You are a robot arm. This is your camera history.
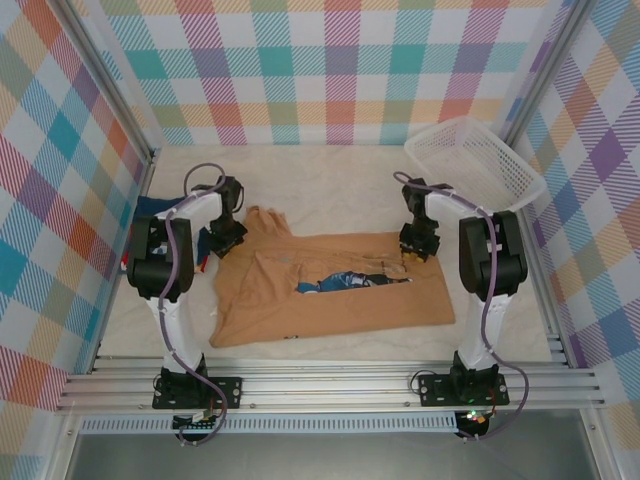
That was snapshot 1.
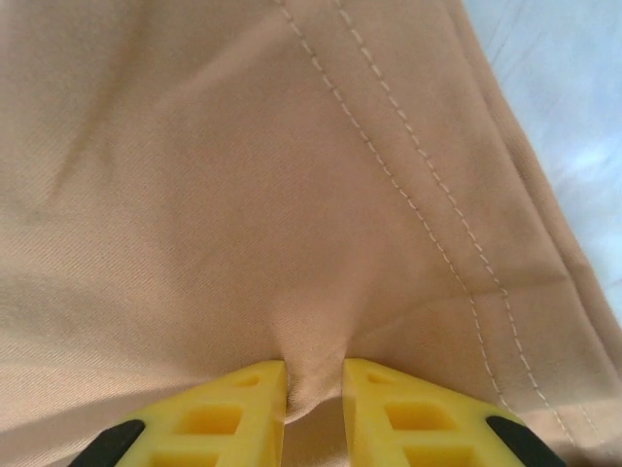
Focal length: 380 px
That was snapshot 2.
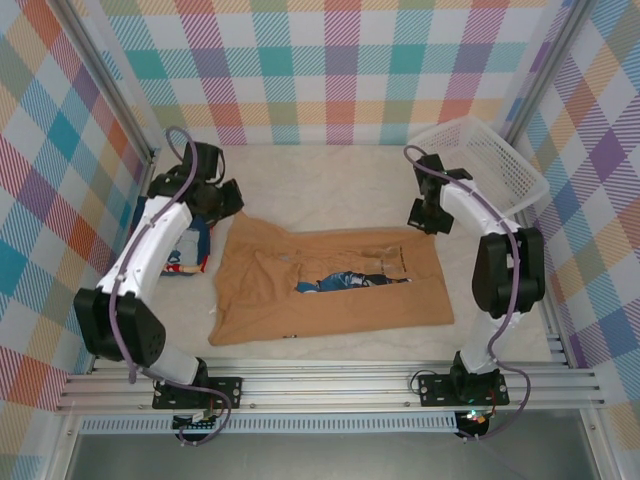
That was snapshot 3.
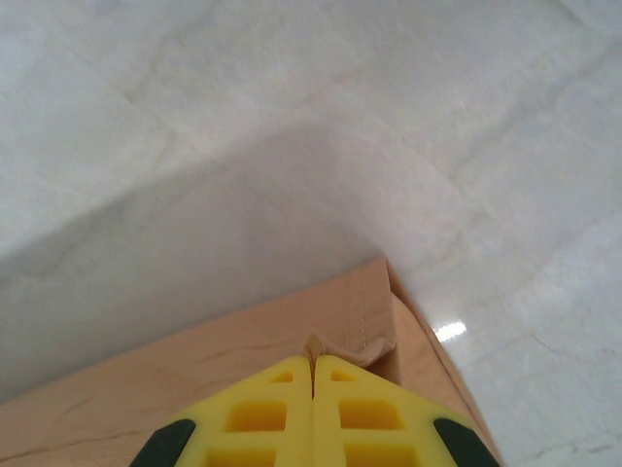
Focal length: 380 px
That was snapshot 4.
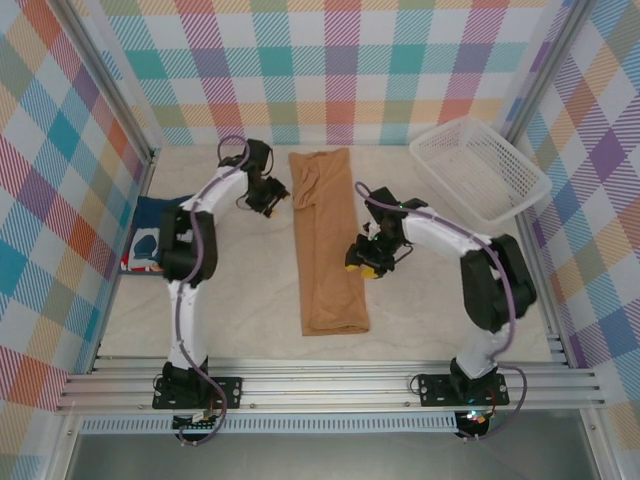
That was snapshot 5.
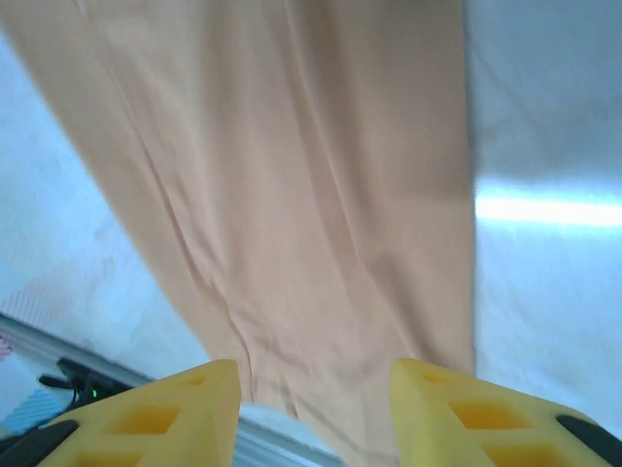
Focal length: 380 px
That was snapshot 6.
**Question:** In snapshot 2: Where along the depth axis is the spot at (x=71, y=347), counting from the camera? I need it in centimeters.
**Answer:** About 8.3 cm.

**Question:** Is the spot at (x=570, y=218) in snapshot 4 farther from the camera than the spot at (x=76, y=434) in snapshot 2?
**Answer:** Yep.

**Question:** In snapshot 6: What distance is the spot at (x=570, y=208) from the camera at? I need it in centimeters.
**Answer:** About 10.6 cm.

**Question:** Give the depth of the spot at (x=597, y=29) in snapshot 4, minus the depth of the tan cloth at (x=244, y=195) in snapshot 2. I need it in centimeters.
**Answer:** 8.3 cm.

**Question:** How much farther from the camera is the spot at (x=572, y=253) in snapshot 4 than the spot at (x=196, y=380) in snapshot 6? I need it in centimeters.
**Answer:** 9.3 cm.

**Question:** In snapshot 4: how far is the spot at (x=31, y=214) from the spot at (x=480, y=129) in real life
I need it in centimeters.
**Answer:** About 19.5 cm.

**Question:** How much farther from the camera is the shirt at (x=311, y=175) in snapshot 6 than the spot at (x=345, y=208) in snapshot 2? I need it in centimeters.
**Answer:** 7.1 cm.

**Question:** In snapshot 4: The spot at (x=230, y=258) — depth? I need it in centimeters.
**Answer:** About 16.9 cm.

